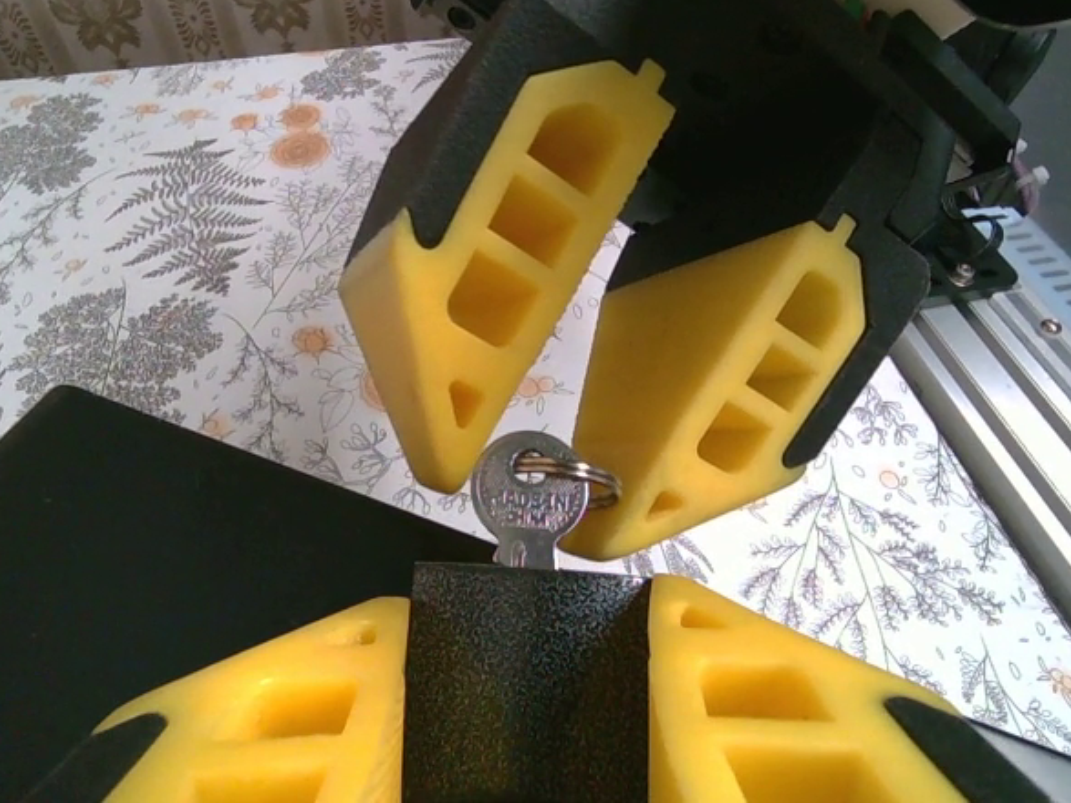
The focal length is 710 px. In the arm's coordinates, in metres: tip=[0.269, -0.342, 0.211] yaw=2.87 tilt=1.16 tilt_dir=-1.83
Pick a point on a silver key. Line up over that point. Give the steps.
Silver key: at (528, 515)
Going straight down, the gripper lands at: (521, 626)
Offset right in the picture ≈ 0.001 m
Offset up in the picture ≈ 0.014 m
Picture right, in the arm's axes = (cos(yaw), sin(yaw)) = (cos(2.87), sin(2.87)) = (-0.963, 0.268)
Picture up, in the arm's axes = (-sin(yaw), cos(yaw)) = (-0.268, -0.963)
Move = offset right × picture right + offset up × picture up = 0.001 × (-0.963, 0.268) + 0.014 × (-0.268, -0.963) = (-0.005, -0.013) m
Target = tip + move = (0.269, -0.342) + (-0.005, -0.013) = (0.264, -0.355) m
Distance to move = √((-0.005)² + (-0.013)²) = 0.014 m
Lined up before the move (within 0.02 m)? 0.014 < 0.02, so yes
